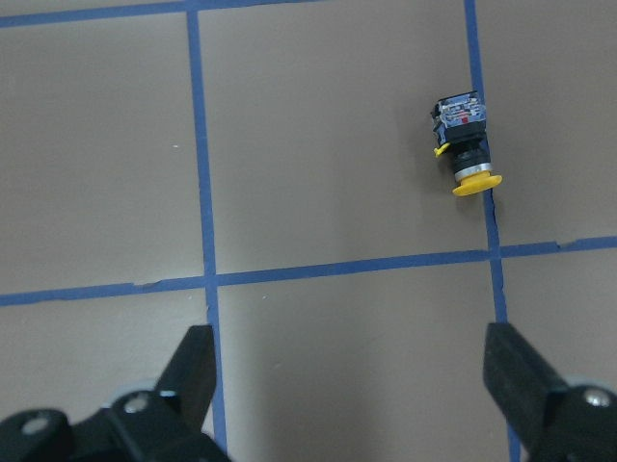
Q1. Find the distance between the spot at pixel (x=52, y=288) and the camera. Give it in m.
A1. Approximately 0.373 m.

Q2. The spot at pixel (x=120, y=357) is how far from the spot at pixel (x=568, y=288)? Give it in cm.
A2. Approximately 37.8 cm.

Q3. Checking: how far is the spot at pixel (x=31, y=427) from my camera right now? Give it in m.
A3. Approximately 0.092 m.

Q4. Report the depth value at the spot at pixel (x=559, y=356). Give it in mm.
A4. Approximately 376 mm.

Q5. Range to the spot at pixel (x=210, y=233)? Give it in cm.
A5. Approximately 37.8 cm.

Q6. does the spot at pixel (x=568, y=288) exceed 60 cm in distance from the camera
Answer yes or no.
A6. No.

